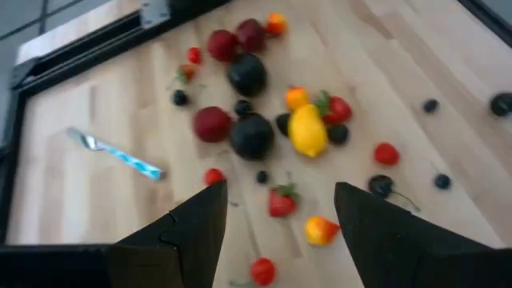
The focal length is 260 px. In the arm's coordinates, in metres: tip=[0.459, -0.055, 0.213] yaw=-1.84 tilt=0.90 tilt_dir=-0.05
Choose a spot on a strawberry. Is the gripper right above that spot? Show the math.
Strawberry: pixel (281, 199)
Spot straight below the gripper: (317, 252)
Gap right in the image ≈ -0.029 m
Gap up in the image ≈ 0.051 m
Image right, in the arm's axes = (cos(yaw), sin(yaw)) = (cos(-1.84), sin(-1.84)) = (-0.266, -0.964)
Image up, in the arm's axes = (-sin(yaw), cos(yaw)) = (0.964, -0.266)
Move = gap right × image right + gap up × image up = -0.029 × (-0.266, -0.964) + 0.051 × (0.964, -0.266) = (0.057, 0.014) m
New position = tip + move = (0.459, -0.055) + (0.057, 0.014) = (0.516, -0.041) m
Distance to move = √(0.057² + 0.014²) = 0.059 m
Lined up (within 0.02 m)? 0.059 ≥ 0.02, so no
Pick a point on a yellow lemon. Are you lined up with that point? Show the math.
Yellow lemon: pixel (308, 130)
Spot straight below the gripper: (317, 252)
Gap right in the image ≈ 0.007 m (as if seen from straight overhead; perspective puts the point's pixel left of the landing spot)
Gap up in the image ≈ 0.122 m
Image right, in the arm's axes = (cos(yaw), sin(yaw)) = (cos(-1.84), sin(-1.84)) = (-0.266, -0.964)
Image up, in the arm's axes = (-sin(yaw), cos(yaw)) = (0.964, -0.266)
Move = gap right × image right + gap up × image up = 0.007 × (-0.266, -0.964) + 0.122 × (0.964, -0.266) = (0.116, -0.039) m
New position = tip + move = (0.459, -0.055) + (0.116, -0.039) = (0.575, -0.094) m
Distance to move = √(0.116² + (-0.039)²) = 0.122 m
Lined up (within 0.02 m)? 0.122 ≥ 0.02, so no
